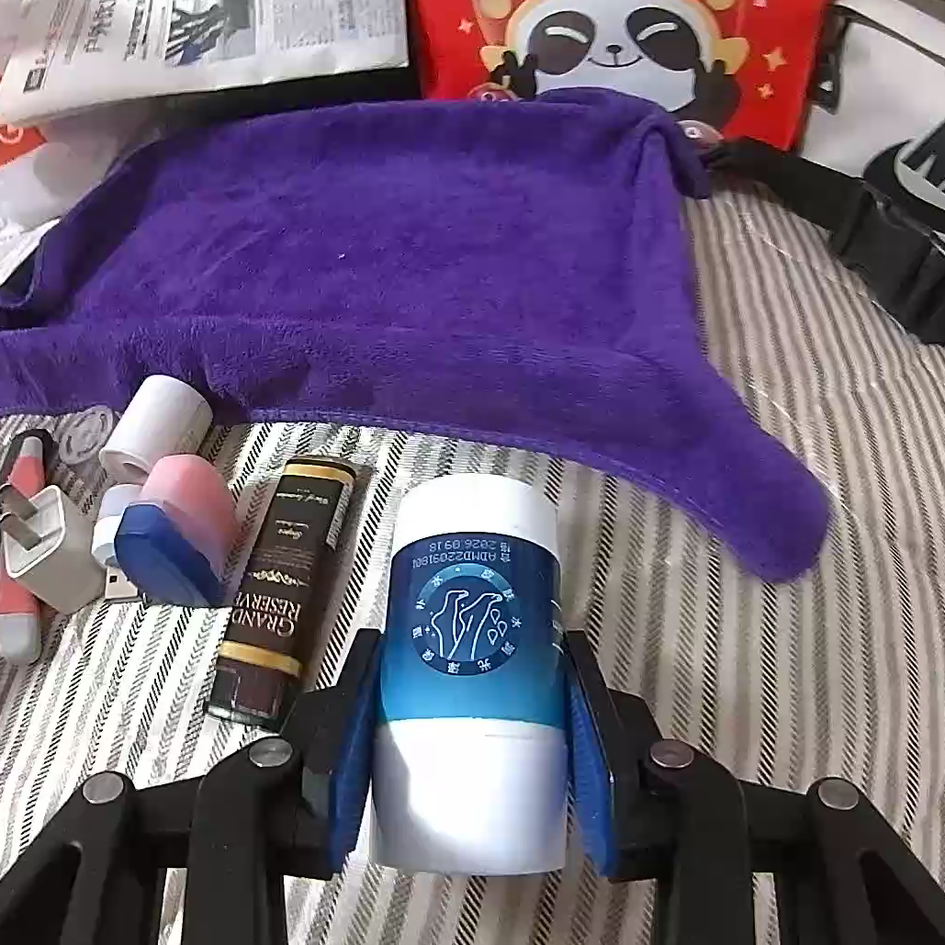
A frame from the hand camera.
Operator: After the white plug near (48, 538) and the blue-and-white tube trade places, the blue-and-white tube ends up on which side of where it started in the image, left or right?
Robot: Left
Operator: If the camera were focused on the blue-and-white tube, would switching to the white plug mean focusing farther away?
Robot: Yes
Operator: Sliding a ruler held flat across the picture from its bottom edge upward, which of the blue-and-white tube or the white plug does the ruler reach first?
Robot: The blue-and-white tube
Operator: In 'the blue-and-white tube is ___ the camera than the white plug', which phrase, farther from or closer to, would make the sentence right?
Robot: Closer to
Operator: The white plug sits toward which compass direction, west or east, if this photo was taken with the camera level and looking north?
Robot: West
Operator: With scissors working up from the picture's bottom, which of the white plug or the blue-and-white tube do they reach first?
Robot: The blue-and-white tube
